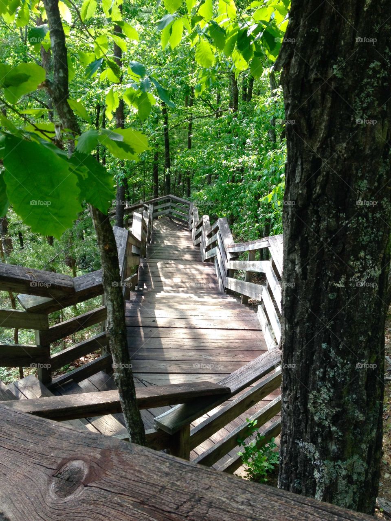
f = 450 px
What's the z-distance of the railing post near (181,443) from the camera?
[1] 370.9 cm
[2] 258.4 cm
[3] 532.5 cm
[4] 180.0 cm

[1] 370.9 cm

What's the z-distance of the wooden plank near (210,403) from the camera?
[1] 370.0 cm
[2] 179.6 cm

[1] 370.0 cm

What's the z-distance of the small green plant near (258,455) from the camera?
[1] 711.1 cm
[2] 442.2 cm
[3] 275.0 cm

[2] 442.2 cm

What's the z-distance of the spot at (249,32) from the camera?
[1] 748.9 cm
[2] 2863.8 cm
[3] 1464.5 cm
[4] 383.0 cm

[4] 383.0 cm

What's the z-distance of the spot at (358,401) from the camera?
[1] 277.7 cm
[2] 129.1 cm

[1] 277.7 cm

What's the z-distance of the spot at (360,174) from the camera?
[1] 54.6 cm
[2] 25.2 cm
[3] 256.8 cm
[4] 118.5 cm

[3] 256.8 cm

